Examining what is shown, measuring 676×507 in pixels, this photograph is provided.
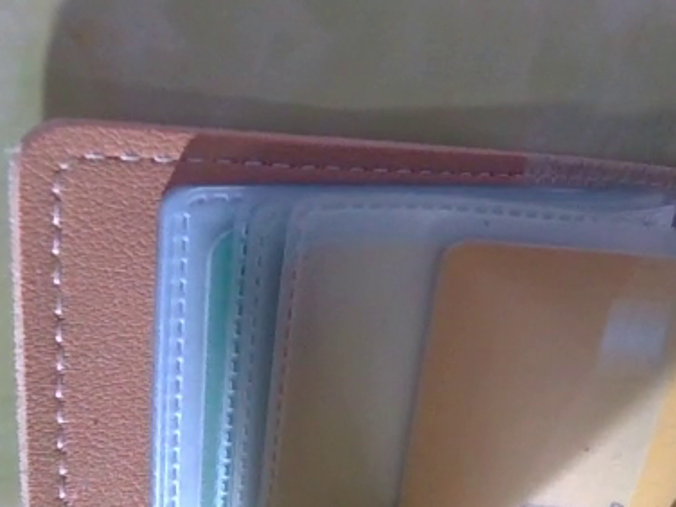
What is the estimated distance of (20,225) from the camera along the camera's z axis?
6.6 centimetres

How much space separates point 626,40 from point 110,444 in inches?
3.27

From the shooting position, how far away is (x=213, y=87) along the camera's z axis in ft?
0.242

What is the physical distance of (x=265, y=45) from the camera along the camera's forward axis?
0.075m

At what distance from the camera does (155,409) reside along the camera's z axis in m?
0.077

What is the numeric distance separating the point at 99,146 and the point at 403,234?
0.033 m

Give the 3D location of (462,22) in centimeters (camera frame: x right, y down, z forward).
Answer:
(1.5, -2.7, 8.4)

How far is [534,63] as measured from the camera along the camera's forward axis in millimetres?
91

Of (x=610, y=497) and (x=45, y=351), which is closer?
(x=45, y=351)

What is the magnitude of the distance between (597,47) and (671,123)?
0.020m

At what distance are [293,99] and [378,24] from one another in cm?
1.3

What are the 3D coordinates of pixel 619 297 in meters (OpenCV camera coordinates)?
(0.035, 0.005, 0.086)

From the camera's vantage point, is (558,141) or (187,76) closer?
(187,76)

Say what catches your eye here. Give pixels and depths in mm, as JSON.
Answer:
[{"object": "yellow-tan credit card", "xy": [576, 410], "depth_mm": 89}]

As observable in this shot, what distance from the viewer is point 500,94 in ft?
0.294

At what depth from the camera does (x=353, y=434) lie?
8.4 centimetres

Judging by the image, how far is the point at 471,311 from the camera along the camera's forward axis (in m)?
0.083
